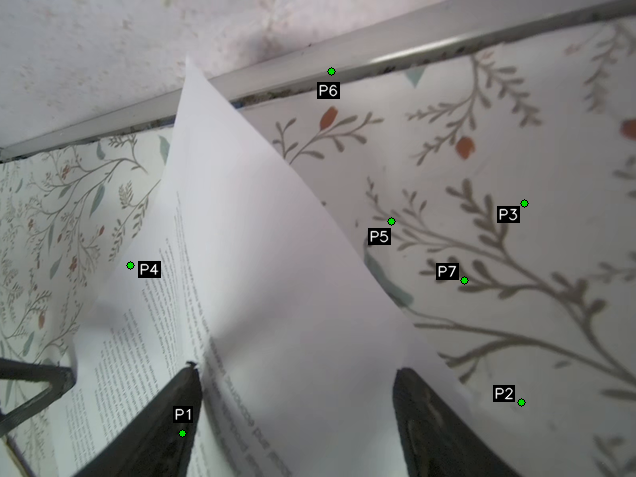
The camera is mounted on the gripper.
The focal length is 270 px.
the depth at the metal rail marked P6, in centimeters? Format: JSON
{"result_cm": 14.1}
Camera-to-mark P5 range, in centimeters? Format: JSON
{"result_cm": 11.3}
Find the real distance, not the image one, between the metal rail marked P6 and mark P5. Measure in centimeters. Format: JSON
{"result_cm": 8.5}
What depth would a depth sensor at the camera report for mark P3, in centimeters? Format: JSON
{"result_cm": 9.5}
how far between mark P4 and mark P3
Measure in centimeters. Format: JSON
{"result_cm": 23.3}
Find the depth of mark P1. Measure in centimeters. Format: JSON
{"result_cm": 8.0}
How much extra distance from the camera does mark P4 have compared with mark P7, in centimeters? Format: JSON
{"result_cm": 9.2}
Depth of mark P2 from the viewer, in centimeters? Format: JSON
{"result_cm": 8.9}
